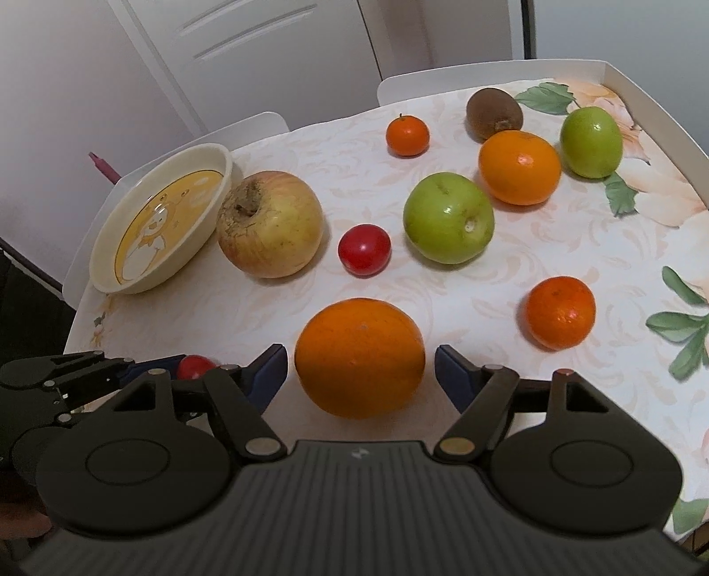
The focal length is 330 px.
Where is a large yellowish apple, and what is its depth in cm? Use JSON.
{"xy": [269, 223], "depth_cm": 18.4}
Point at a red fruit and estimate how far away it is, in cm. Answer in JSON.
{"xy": [365, 244], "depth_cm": 19.5}
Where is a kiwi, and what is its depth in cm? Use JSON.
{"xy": [493, 110], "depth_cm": 22.8}
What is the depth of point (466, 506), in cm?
4.1
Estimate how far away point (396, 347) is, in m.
0.122
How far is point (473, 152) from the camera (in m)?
0.248
